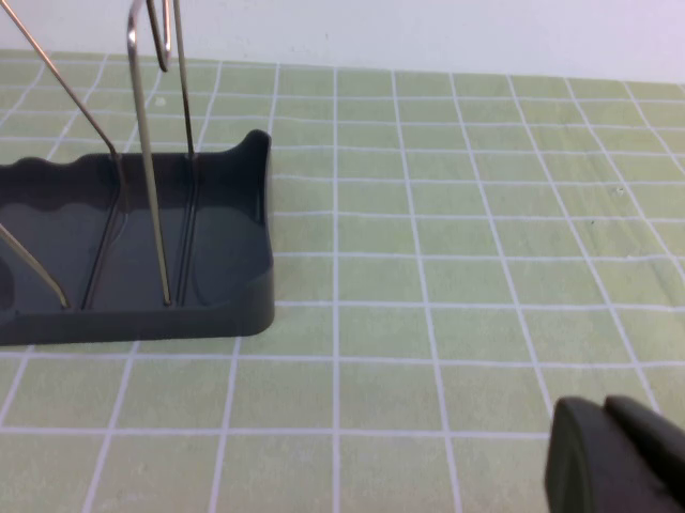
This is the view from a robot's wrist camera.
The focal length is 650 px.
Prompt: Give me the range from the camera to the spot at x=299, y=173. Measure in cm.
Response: 43.0 cm

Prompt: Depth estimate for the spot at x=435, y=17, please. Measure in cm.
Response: 51.8 cm

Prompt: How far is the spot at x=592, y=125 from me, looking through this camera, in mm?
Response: 493 mm

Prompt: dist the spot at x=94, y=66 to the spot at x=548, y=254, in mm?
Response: 382 mm

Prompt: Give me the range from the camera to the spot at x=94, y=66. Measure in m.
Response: 0.524 m

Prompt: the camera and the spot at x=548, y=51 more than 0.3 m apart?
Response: yes

